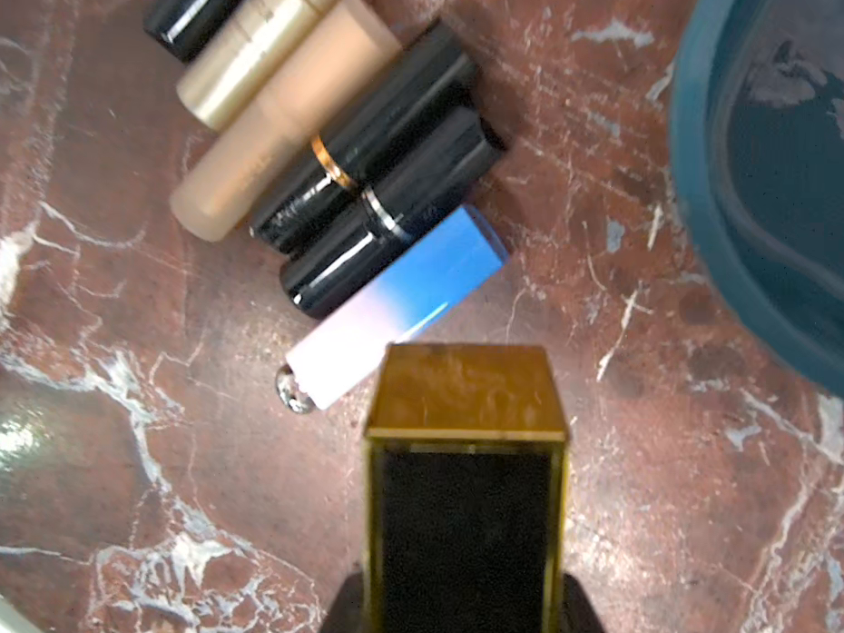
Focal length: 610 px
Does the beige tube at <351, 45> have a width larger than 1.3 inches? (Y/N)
N.

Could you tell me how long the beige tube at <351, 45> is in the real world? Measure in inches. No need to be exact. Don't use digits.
Three inches.

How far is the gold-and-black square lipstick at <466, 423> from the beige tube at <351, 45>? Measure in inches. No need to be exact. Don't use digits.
Five inches.

